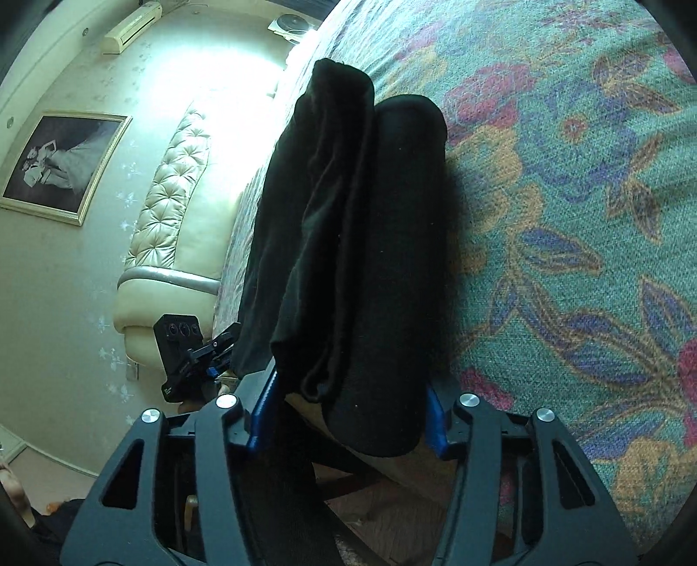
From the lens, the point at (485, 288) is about 0.101 m away.
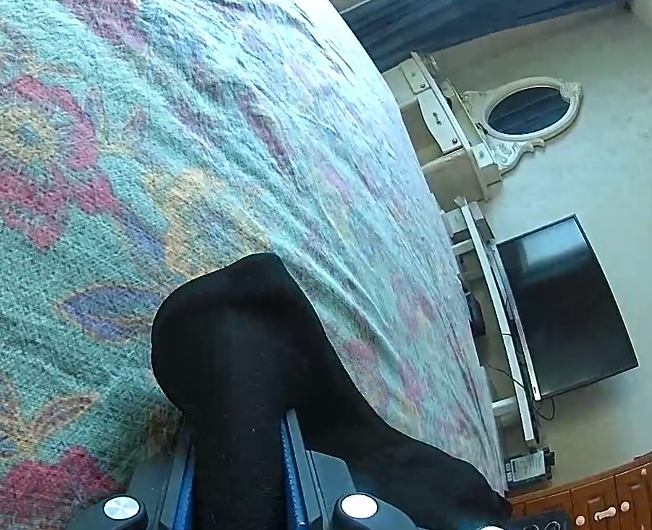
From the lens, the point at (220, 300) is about 0.124 m away.
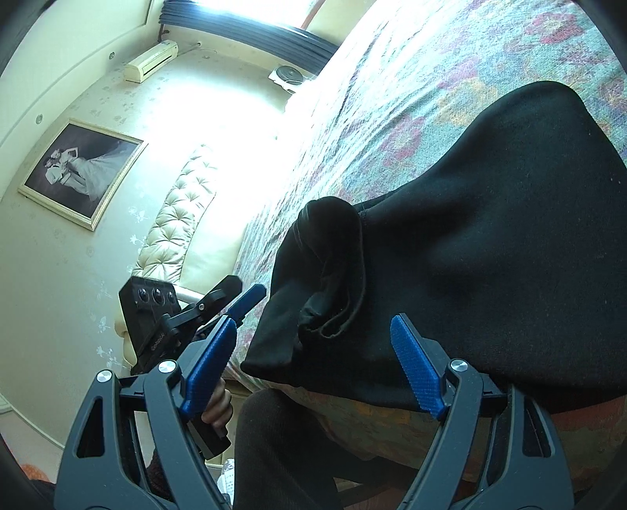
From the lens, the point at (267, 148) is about 1.591 m away.
